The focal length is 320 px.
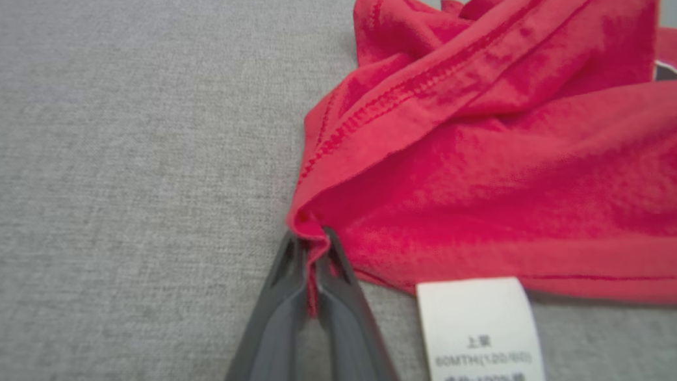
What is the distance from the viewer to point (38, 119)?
112 mm

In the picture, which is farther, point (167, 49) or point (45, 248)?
point (167, 49)

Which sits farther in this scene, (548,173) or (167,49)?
(167,49)

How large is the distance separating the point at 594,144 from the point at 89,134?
0.182 m

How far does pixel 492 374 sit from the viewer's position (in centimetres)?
7.9

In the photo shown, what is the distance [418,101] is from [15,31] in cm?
20.7

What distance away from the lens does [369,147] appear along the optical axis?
0.330ft

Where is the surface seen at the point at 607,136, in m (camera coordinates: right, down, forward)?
(0.097, -0.019, 0.118)

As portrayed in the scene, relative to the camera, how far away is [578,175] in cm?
11.4

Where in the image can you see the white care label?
[480, 342]

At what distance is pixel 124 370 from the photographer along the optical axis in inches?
2.71

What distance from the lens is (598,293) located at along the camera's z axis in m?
0.099

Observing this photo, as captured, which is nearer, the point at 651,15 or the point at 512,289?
the point at 512,289

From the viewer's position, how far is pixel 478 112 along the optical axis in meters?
0.126

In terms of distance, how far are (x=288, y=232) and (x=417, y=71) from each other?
0.230 feet

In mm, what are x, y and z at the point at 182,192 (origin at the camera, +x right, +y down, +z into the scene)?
(-51, 1, 101)

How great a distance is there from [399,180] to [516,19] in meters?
0.080

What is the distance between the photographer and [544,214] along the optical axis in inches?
4.36
